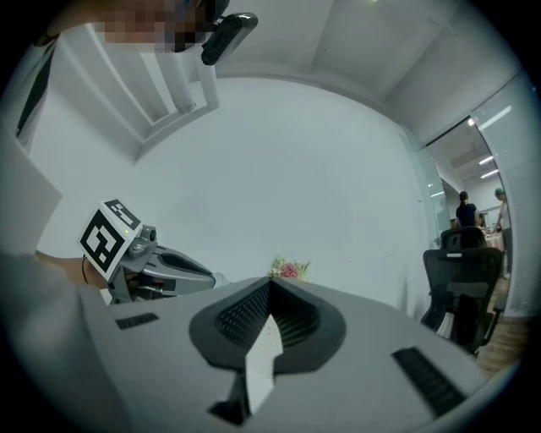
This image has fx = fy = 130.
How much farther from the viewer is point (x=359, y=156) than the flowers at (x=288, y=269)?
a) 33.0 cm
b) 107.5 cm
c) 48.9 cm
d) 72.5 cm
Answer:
a
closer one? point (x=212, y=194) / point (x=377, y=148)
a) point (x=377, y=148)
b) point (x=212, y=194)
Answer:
b
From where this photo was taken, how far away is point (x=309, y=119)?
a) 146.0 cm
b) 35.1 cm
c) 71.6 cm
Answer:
c
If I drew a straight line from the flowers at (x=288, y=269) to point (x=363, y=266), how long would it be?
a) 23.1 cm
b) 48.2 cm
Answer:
b
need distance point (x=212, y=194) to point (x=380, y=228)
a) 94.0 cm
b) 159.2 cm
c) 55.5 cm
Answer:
a
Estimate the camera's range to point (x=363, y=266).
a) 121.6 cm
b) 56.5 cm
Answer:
b
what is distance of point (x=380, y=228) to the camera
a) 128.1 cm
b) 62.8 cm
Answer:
b
